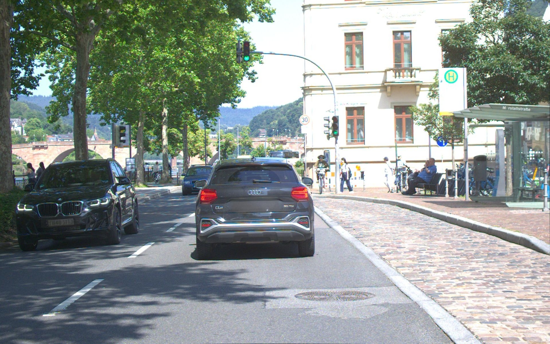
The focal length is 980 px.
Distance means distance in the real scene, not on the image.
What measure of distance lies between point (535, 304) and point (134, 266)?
6.50 meters

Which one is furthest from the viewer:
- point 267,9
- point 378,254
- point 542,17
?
point 267,9

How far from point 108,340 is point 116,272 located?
5.37m

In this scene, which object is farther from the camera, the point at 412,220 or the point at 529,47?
the point at 529,47

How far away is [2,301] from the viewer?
36.6 feet

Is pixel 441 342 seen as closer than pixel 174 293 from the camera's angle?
Yes

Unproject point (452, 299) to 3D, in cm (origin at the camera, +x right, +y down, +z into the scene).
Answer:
(180, 131, 987)

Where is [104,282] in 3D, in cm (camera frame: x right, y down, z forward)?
(-211, 142, 1231)

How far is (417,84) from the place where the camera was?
179 feet

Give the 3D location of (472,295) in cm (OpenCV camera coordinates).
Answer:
(204, 129, 1007)

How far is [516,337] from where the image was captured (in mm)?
7904

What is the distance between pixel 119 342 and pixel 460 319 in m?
2.99

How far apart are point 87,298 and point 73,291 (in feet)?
2.09

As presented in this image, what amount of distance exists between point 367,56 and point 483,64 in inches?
1021

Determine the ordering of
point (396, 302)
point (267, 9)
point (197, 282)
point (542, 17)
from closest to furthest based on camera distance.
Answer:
point (396, 302) < point (197, 282) < point (542, 17) < point (267, 9)

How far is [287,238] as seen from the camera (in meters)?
13.7

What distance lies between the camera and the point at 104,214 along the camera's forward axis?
60.5 ft

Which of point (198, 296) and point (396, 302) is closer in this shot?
point (396, 302)

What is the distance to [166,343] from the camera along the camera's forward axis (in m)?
8.08

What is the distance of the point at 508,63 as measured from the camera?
28.3 m

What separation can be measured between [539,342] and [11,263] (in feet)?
34.5

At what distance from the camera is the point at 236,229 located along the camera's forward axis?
13.7 metres

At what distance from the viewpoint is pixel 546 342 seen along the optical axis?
25.1 feet
